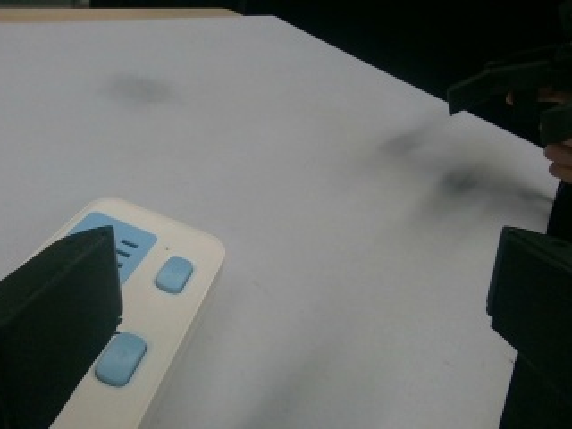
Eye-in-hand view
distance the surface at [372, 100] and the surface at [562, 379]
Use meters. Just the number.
0.439
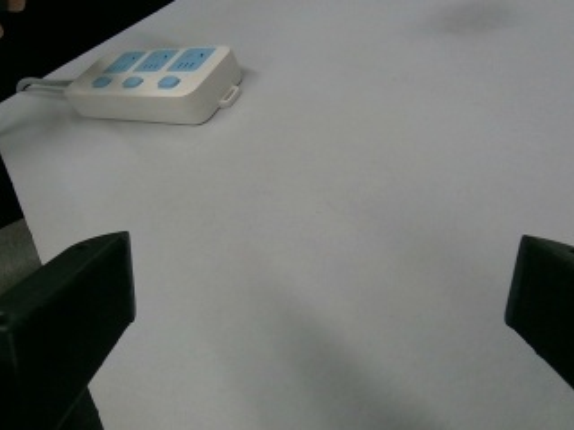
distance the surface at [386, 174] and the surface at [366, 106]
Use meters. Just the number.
0.064
